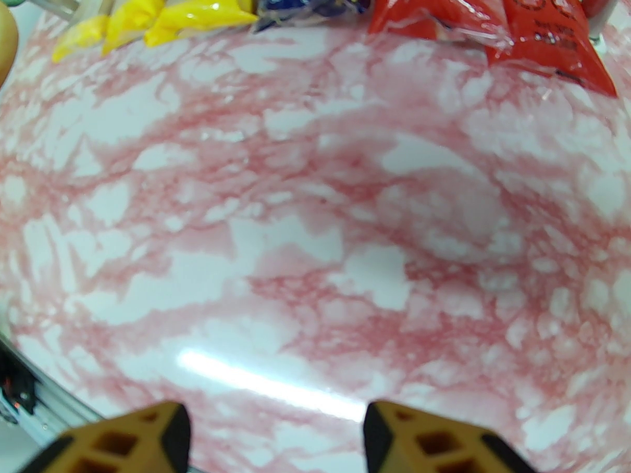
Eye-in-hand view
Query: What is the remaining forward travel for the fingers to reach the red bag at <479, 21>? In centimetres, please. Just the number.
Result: 9.3
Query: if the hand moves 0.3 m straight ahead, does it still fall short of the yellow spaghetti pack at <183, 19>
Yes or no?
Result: No.
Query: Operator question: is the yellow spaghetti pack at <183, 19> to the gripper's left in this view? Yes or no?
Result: Yes.
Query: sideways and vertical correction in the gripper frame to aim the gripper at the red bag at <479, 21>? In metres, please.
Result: right by 0.094, up by 0.131
